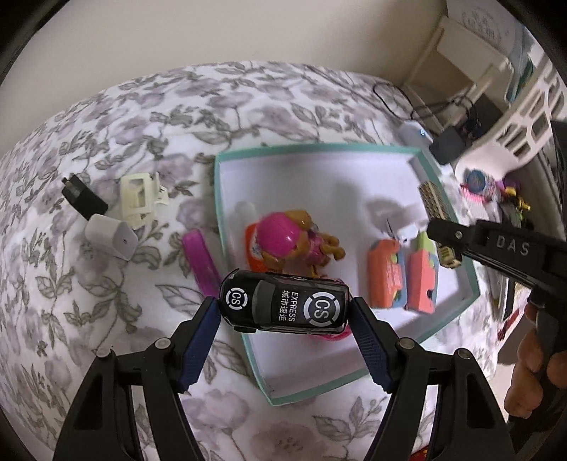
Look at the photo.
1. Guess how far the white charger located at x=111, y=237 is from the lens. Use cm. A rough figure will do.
14
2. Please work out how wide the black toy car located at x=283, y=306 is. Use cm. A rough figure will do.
3
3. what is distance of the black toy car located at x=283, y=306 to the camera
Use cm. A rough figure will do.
10
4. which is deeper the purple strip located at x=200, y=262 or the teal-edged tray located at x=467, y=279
teal-edged tray
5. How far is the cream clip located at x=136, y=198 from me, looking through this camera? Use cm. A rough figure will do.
18
